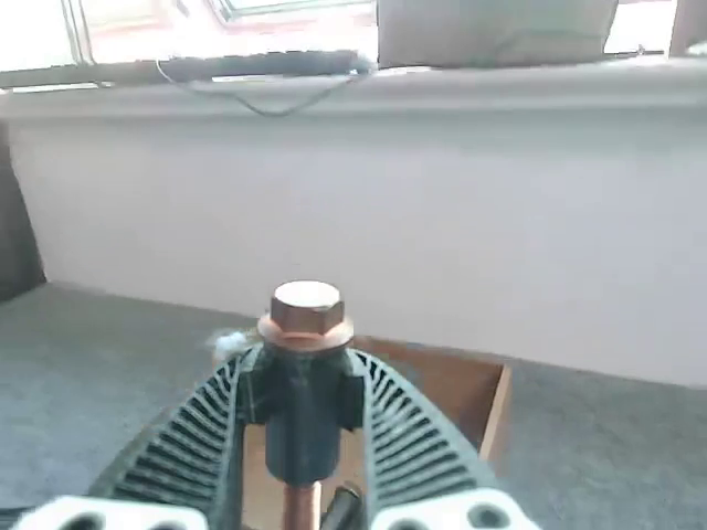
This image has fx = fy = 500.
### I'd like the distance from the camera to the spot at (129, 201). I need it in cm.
About 61.8cm.

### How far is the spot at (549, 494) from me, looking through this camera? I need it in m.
About 0.339m.

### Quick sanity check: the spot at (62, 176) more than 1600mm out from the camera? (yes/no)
No.

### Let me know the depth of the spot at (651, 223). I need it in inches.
About 15.5in.

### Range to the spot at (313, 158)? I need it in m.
About 0.494m.

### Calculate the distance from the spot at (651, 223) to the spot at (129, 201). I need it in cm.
About 55.2cm.

